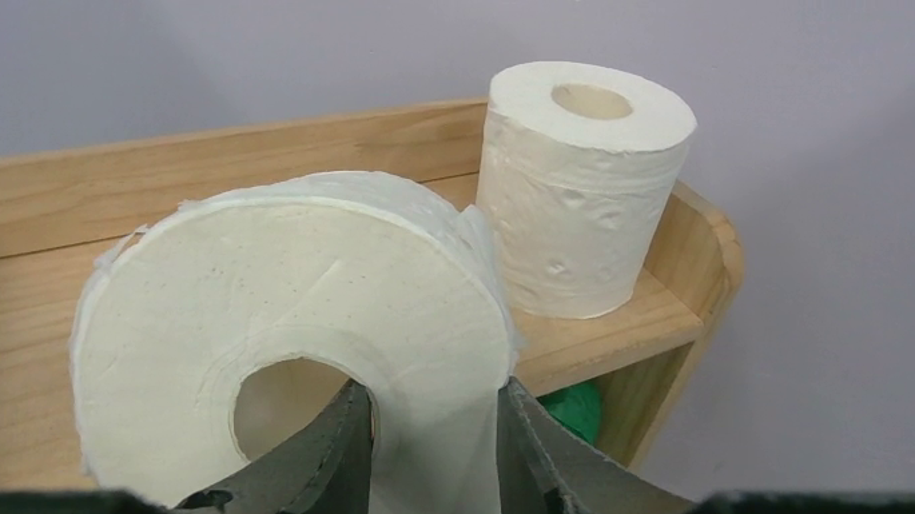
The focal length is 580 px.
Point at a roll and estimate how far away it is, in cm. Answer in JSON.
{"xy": [588, 127], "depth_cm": 26.0}
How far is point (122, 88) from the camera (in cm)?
57.8
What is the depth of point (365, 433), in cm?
12.0
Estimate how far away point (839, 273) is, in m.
0.48
